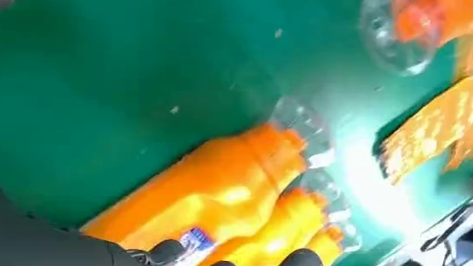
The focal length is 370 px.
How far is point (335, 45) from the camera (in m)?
0.295
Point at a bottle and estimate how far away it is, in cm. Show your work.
Location: (203, 204)
Edges: (187, 155), (242, 235)
Apparent size = sqrt((242 - 187)^2 + (235 - 155)^2) = 97 px
Physical size ≈ 7.7 cm
Depth = focal length * physical size / apparent size = 370 * 7.7 / 97 = 29.4 cm
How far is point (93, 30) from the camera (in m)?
0.200
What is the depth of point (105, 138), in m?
0.252
